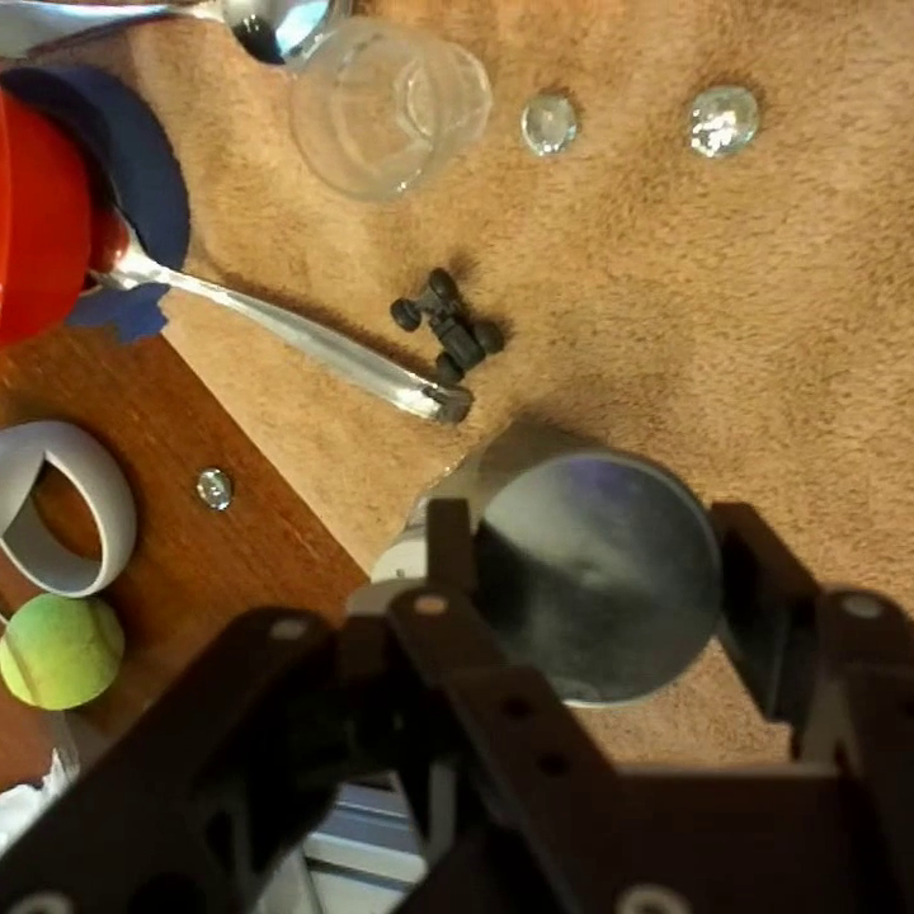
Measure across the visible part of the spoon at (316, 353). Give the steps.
Actual size ≈ 16.0 cm
Opposite edges: (115, 252), (454, 423)
Size in the image = √((454 − 115)² + (423 − 252)²) = 380 px
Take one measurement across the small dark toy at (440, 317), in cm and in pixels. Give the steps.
Actual size ≈ 3.5 cm
Opposite edges: (421, 291), (477, 365)
Size in the image = √((477 − 421)² + (365 − 291)²) = 93 px
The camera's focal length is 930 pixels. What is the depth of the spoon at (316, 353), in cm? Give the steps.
Distance from the camera = focal length × actual size ÷ size in the image = 930 × 16.0 ÷ 380 = 39.2 cm
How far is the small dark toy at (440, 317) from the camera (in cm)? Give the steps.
Distance from the camera = focal length × actual size ÷ size in the image = 930 × 3.5 ÷ 93 = 35.0 cm
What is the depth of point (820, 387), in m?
0.303
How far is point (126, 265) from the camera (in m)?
0.391
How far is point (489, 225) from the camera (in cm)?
33.6
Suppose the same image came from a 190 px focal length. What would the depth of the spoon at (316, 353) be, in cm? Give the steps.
Distance from the camera = focal length × actual size ÷ size in the image = 190 × 16.0 ÷ 380 = 8.0 cm
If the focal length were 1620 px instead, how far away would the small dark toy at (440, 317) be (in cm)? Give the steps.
Distance from the camera = focal length × actual size ÷ size in the image = 1620 × 3.5 ÷ 93 = 61.0 cm
